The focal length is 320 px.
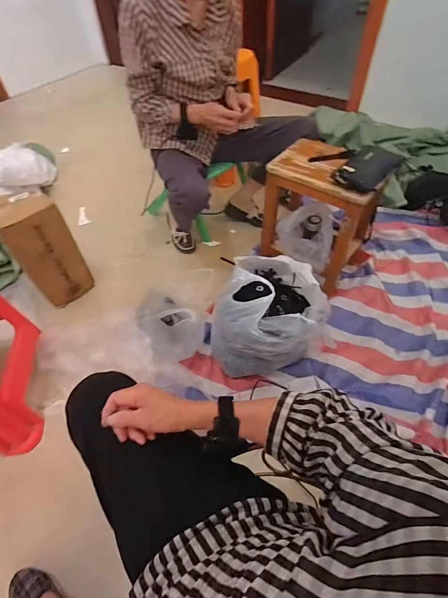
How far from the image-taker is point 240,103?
1097mm

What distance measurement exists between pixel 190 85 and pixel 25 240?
2.339ft

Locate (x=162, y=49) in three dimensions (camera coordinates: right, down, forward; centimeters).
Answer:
(-18.0, -71.9, 97.3)

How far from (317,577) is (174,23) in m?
1.26

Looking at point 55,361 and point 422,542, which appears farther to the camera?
point 55,361

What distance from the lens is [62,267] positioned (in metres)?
1.11

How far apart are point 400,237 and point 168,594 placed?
1.34 m

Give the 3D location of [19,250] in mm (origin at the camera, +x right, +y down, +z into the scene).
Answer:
(-642, -150, 1003)

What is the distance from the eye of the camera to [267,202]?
1121 mm

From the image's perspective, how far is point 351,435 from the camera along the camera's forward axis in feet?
1.06

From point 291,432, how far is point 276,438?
0.02 meters

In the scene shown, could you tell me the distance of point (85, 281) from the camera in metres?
1.21

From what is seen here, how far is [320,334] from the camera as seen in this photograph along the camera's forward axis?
792 mm

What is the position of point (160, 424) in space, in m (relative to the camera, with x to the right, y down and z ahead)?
(-0.085, 0.171, 0.420)

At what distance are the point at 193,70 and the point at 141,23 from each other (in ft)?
0.60

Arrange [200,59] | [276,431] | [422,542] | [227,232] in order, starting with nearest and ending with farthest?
[422,542] < [276,431] < [200,59] < [227,232]

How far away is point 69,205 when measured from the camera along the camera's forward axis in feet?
5.48

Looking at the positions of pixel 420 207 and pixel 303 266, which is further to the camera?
pixel 420 207

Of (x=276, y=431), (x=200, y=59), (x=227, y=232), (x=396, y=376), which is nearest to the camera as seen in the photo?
(x=276, y=431)

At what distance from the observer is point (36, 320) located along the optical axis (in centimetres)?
122.0

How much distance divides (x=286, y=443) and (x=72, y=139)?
2.60 m

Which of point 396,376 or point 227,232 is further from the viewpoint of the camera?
point 227,232

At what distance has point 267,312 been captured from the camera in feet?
2.77
